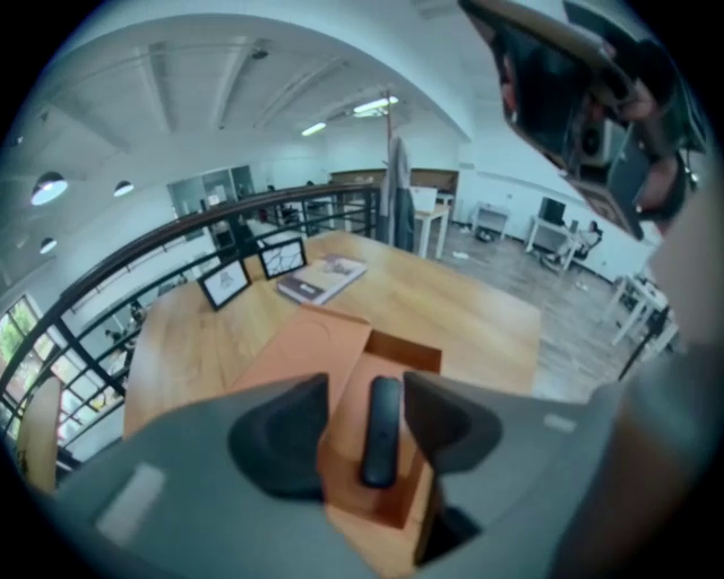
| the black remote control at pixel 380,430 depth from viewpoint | 17.9 cm |
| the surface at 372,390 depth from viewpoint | 22.4 cm |
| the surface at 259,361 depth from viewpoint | 21.3 cm |
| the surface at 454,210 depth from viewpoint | 395.2 cm |
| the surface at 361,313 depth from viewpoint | 38.8 cm |
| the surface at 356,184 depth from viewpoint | 125.8 cm |
